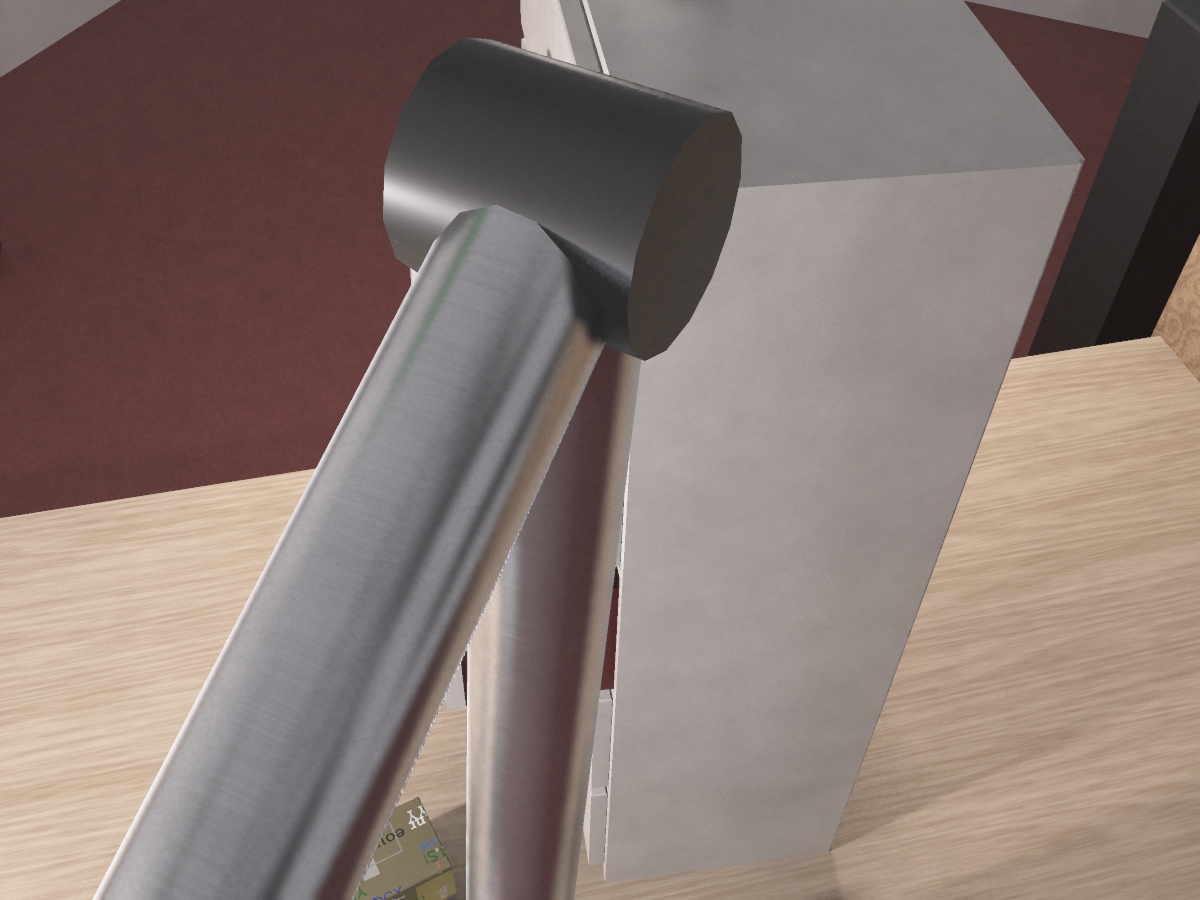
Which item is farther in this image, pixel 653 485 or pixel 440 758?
pixel 440 758

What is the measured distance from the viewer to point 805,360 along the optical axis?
1.785 ft

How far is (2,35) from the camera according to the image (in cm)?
315.6

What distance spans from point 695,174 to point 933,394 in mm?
301

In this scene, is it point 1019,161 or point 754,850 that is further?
point 754,850

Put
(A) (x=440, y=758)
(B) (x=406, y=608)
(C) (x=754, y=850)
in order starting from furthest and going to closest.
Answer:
(A) (x=440, y=758), (C) (x=754, y=850), (B) (x=406, y=608)

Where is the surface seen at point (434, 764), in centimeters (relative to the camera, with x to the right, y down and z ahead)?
(-14.0, 26.5, 99.9)

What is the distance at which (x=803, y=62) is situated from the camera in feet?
1.77

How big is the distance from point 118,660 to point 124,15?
2947 millimetres

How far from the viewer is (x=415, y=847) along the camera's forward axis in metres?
0.87

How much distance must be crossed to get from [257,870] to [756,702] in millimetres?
543

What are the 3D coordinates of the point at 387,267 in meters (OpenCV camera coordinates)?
(-0.478, -0.411, 2.664)

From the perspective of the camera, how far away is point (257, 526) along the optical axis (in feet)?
3.85

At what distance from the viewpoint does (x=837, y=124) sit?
503 mm

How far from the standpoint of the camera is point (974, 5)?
3.60 metres

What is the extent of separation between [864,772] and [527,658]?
658 mm

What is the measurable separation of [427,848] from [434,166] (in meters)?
0.67

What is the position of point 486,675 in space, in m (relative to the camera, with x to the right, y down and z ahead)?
(-0.043, 0.085, 0.445)

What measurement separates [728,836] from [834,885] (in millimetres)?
105

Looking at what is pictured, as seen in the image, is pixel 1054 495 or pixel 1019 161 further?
pixel 1054 495

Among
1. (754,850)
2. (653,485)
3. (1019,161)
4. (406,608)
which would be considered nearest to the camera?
(406,608)

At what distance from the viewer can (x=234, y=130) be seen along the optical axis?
3037mm

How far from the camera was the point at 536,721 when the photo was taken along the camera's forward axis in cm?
45.1
